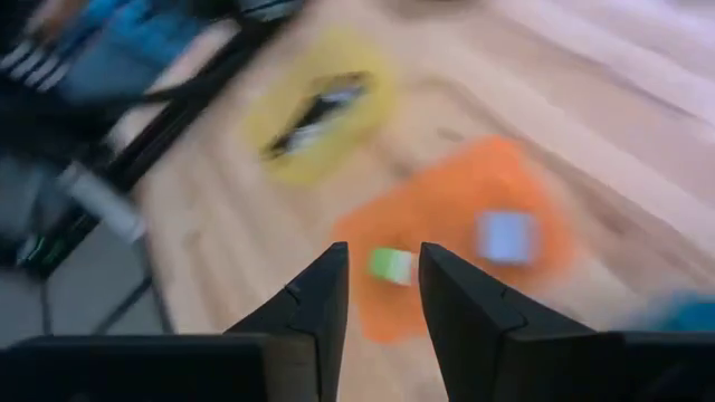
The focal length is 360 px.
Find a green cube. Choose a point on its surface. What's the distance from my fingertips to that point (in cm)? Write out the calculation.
Where the fingertips would meet: pixel (391, 263), depth: about 10.9 cm
Green cube: pixel (390, 265), depth: about 35.9 cm
Forward = object depth - fingertip depth = 35.9 - 10.9 = 25.0 cm
Right of the fingertips: about 2.3 cm
Down from the fingertips: about 4.5 cm
Distance = sqrt(forward^2 + right^2 + down^2) = sqrt(25.0^2 + 2.3^2 + 4.5^2) = 25.5 cm
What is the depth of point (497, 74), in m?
0.41
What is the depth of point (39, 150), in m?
0.53
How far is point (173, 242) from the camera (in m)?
0.55
